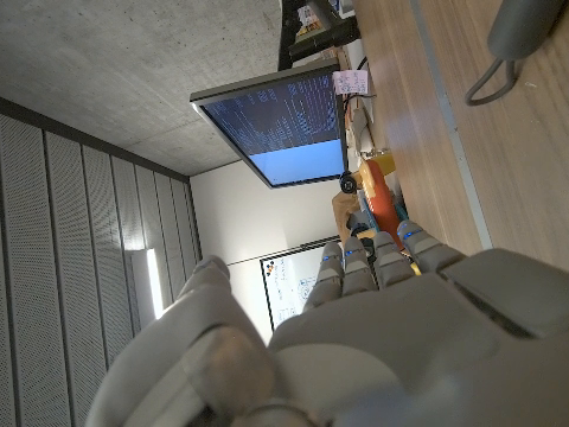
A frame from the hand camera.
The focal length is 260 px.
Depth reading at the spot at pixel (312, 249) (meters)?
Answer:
about 2.07m
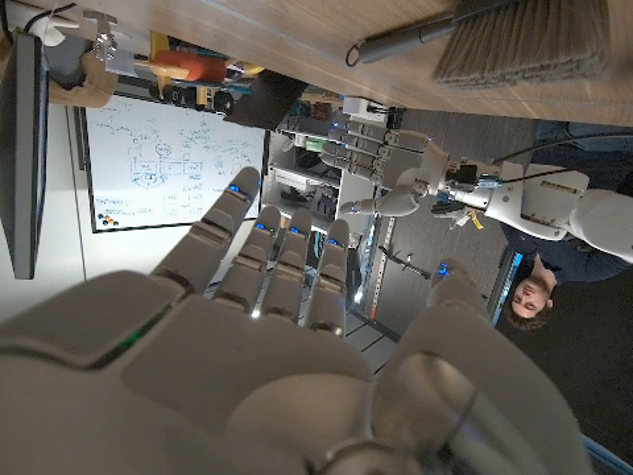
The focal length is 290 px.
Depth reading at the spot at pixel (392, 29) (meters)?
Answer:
about 0.34m
